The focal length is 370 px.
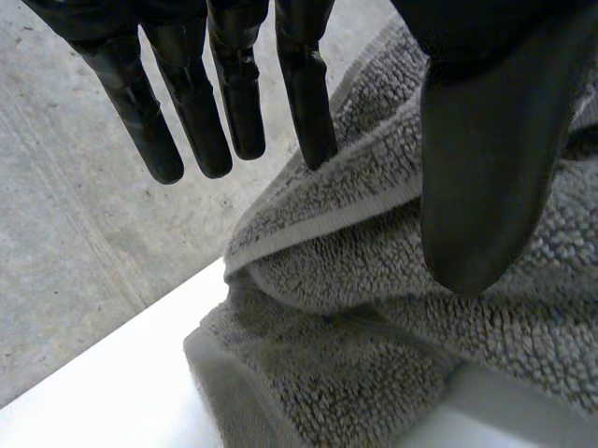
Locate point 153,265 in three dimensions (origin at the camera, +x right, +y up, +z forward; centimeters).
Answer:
(-22.7, -6.0, 56.9)

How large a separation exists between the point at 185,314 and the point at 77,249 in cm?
19.4

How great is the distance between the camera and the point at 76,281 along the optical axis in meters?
0.501

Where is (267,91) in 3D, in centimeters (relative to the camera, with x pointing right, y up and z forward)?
(-6.7, 28.5, 76.4)

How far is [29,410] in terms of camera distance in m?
0.396

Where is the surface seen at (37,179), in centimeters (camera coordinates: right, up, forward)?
(-35.4, 6.4, 49.1)

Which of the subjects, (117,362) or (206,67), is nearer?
(117,362)

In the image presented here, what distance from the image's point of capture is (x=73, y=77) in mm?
537

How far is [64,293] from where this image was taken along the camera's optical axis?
1.610 feet

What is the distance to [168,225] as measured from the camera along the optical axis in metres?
0.593

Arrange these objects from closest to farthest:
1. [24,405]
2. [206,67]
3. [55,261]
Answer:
1. [24,405]
2. [55,261]
3. [206,67]

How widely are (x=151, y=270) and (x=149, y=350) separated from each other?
0.629ft

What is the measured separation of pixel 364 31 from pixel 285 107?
1.338ft

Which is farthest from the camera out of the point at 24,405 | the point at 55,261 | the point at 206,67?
the point at 206,67

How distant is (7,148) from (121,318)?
0.893 ft

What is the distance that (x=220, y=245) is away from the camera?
644 mm

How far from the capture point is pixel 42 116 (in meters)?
0.506

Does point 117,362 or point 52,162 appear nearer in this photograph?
point 117,362

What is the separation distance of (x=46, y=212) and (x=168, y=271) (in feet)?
0.608

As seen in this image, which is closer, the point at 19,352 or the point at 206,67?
the point at 19,352

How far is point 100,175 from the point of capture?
541 mm

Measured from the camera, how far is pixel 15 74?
0.494 m

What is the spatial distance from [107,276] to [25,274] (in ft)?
0.317
